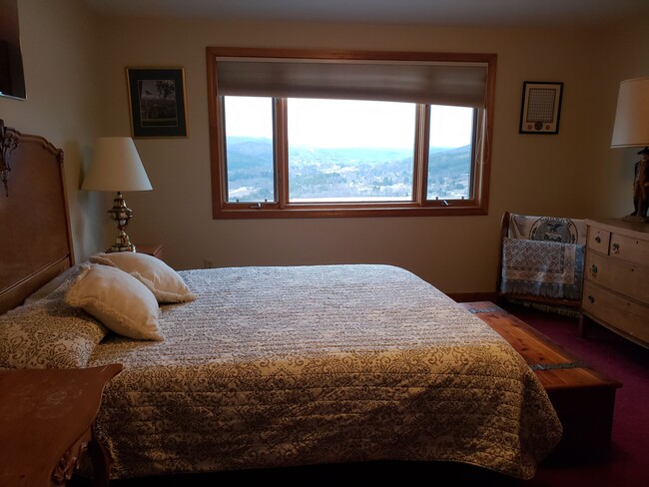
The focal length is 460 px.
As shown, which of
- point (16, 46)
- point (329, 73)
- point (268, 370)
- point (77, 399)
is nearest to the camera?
point (77, 399)

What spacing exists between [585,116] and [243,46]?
2.90 meters

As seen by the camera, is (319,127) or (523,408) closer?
(523,408)

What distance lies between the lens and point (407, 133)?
12.9ft

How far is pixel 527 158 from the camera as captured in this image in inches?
155

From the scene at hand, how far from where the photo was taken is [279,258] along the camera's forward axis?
388cm

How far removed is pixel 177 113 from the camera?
356 cm

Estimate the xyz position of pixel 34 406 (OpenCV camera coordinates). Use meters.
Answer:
(-0.67, 0.38, 1.07)

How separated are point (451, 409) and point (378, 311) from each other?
1.82 ft

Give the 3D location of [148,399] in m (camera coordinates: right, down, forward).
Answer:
(-0.56, 0.50, 1.47)

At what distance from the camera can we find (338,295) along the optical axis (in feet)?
7.47

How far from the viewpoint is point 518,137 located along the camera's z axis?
12.8ft

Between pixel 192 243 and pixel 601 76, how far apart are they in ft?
11.9

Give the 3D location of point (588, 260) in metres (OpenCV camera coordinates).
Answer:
(1.82, 0.12, 3.17)

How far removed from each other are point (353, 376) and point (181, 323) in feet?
2.57

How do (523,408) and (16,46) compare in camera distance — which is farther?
(16,46)

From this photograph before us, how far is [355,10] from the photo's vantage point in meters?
3.27

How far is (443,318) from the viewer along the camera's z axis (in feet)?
6.38

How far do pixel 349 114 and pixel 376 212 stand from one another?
0.85m

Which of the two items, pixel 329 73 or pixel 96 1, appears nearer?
pixel 96 1

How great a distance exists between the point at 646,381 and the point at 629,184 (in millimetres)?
1622

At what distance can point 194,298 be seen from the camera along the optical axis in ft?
7.36

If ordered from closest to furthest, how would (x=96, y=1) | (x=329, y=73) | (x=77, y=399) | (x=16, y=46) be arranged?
(x=77, y=399) → (x=16, y=46) → (x=96, y=1) → (x=329, y=73)
